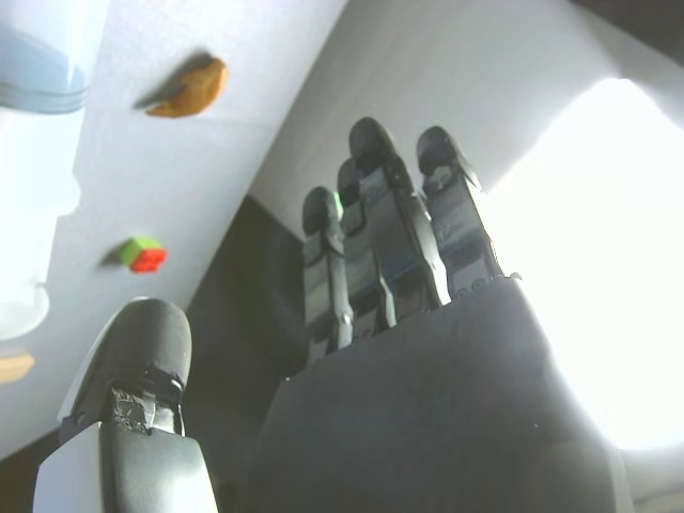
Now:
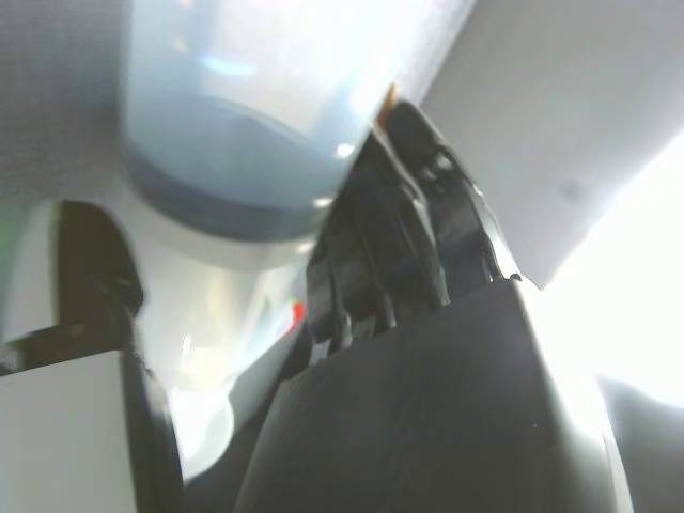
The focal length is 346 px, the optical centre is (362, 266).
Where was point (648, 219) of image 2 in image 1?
[498, 232]
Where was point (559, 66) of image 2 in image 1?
[428, 92]
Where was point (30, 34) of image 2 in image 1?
out of view
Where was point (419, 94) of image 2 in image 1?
[289, 88]
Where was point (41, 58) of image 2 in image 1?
out of view
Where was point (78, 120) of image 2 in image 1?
out of view
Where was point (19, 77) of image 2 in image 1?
out of view
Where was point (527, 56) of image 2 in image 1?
[404, 79]
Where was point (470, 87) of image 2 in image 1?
[360, 98]
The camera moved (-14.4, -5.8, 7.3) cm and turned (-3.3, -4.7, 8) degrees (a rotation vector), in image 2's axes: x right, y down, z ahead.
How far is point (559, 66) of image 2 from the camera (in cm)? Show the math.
Match in image 1: (428, 92)
Lens distortion: small
Without the rotation = (428, 92) rotated by (3.3, 4.7, -8) degrees = (433, 53)
Parallax in x = 433 - 559 = -126 px
Pixels from centre = 433 - 362 = 71 px
Depth = (focal length × move right - pixels from centre × move ahead) / parallax = (346 × (-14.4) - 71 × 7.3) / (-126) = (-4982.4 - 518.3) / (-126) = -5500.7 / (-126) = 43.7 cm
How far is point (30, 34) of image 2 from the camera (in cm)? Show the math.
Match in image 1: out of view, so can't triangulate
Estimated depth ≈ 7.7 cm
